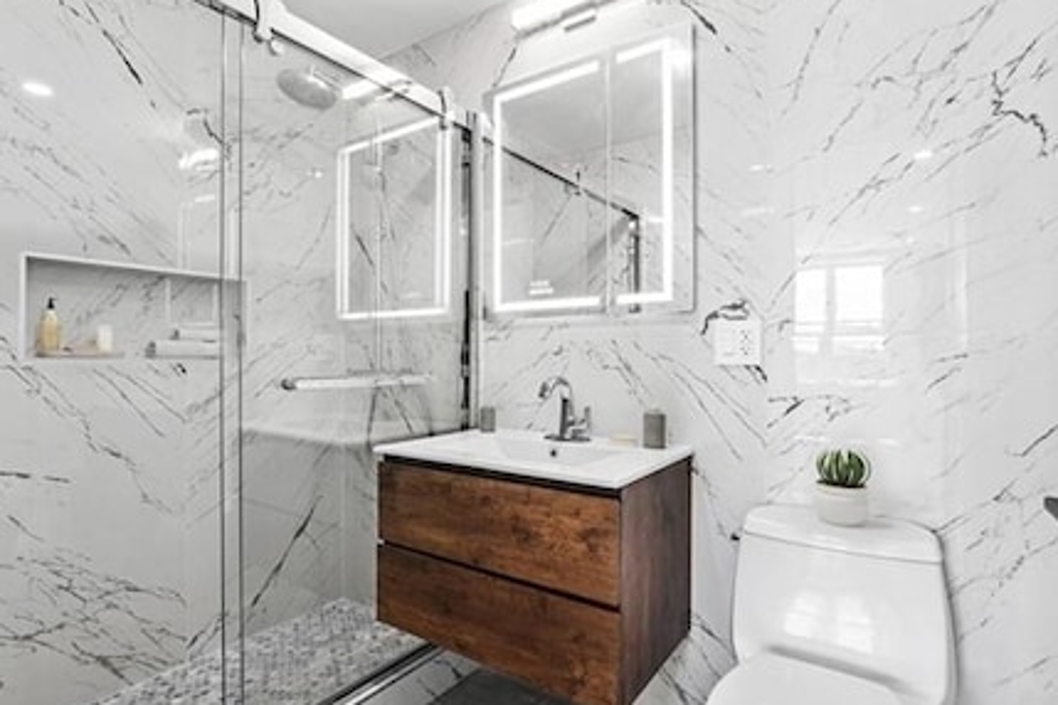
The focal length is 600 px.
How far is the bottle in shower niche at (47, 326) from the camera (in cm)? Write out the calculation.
Edges: (49, 296), (49, 357)
True span: about 18.5 cm
Apparent span = 357 - 296 = 61 px
Distance = focal length * true span / apparent span = 600 * 18.5 / 61 = 182.0 cm
